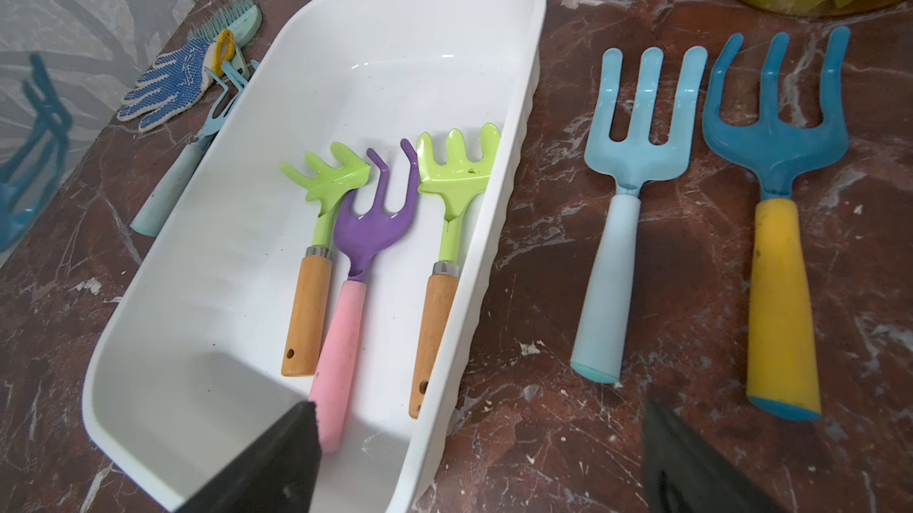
How far in the gripper's pointing direction does the yellow handle at (782,369) lie beyond the fingertips?
A) 8 in
B) 4 in
C) 2 in
D) 1 in
Answer:
C
can u tell if the yellow handle at (782,369) is left or right of gripper
A) left
B) right
Answer:
B
